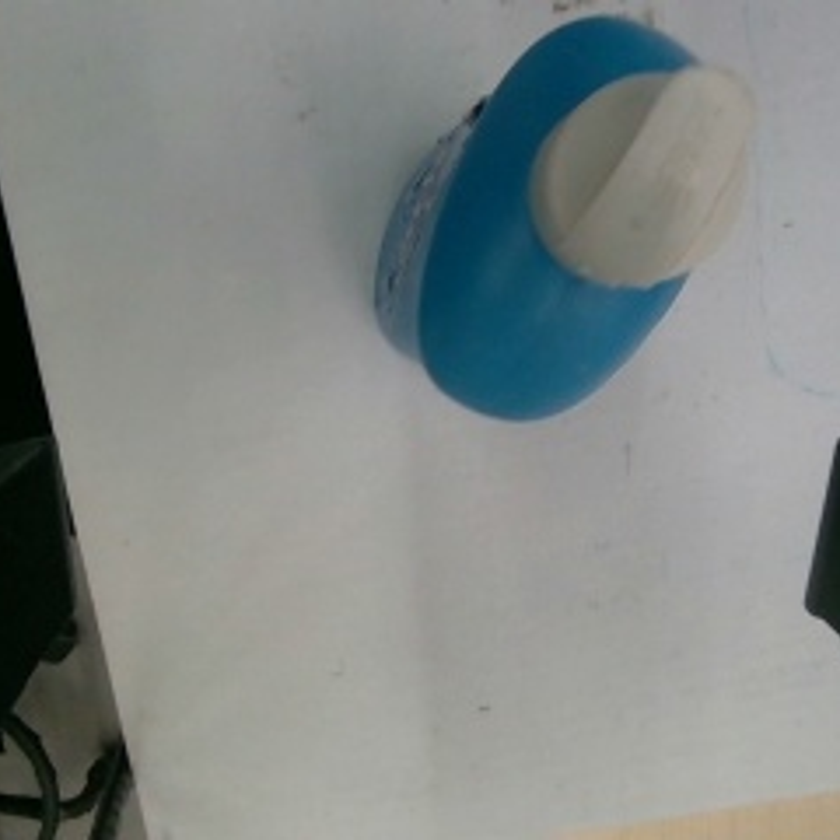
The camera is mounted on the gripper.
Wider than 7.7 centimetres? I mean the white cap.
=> No.
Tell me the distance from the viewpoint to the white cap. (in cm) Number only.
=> 11.3
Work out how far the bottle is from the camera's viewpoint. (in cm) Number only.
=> 11.9
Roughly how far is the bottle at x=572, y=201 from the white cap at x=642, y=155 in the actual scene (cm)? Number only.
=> 1.2
